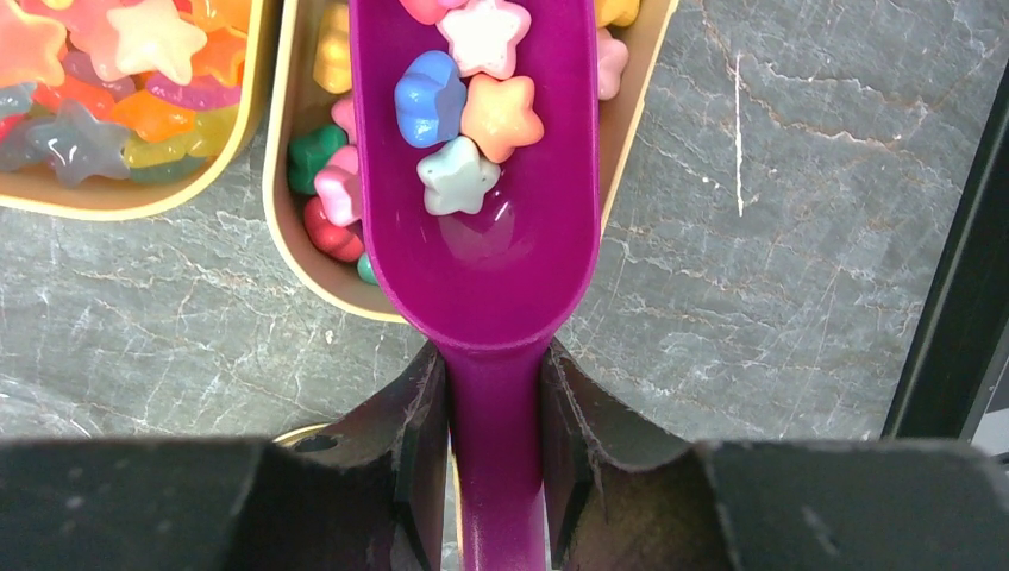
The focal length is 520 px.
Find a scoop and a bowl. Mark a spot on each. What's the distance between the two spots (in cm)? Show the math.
Scoop: at (481, 274), depth ≈ 14.0 cm
Bowl: at (106, 201), depth ≈ 13.2 cm
Difference across the image ≈ 9.8 cm
Depth difference = 14.0 − 13.2 = 0.8 cm
Total distance = √(difference across the image² + depth difference²) = √(9.8² + 0.8²) = 9.8 cm
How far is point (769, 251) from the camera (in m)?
0.24
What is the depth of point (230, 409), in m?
0.20
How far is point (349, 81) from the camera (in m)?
0.15
